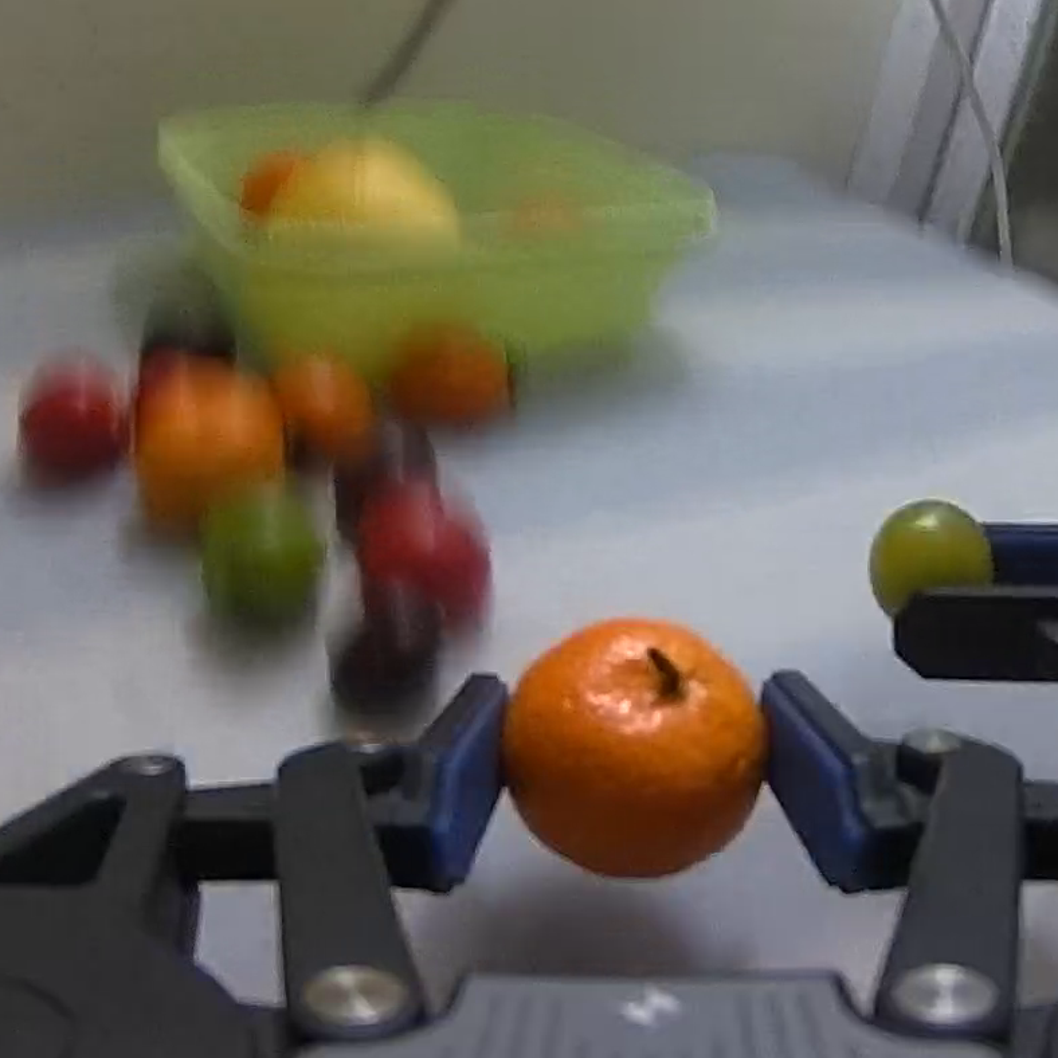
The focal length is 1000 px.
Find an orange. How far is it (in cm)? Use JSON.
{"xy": [637, 732], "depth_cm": 12.9}
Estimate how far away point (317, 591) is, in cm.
22.5
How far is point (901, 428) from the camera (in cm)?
35.5
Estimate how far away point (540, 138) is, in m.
0.430
